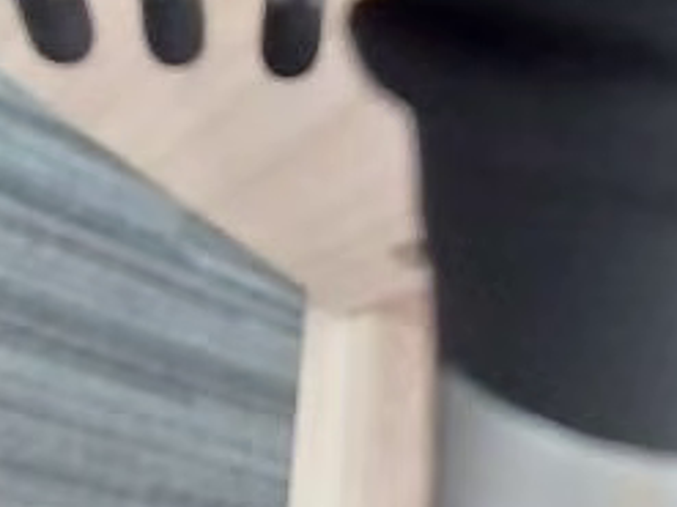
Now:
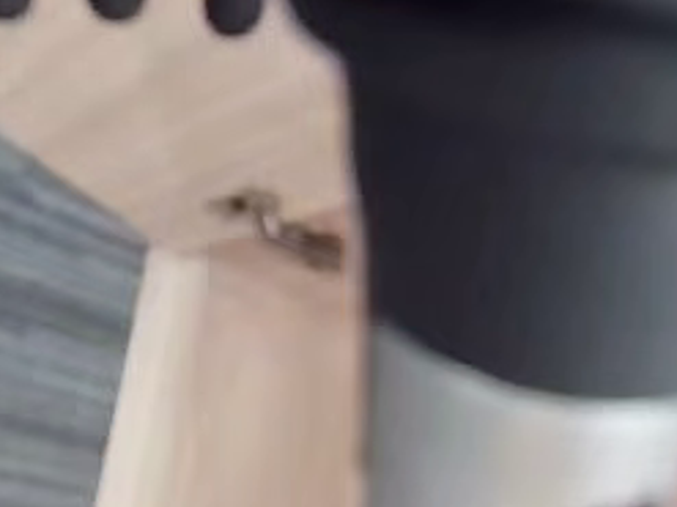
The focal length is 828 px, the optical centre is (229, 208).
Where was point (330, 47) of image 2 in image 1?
on the gripper
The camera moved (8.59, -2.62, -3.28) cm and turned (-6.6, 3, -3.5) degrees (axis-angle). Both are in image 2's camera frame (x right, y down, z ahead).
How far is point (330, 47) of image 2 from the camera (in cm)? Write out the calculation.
Same point in image 1: it moves with the camera, so can't triangulate
Estimated depth ≈ 5.5 cm
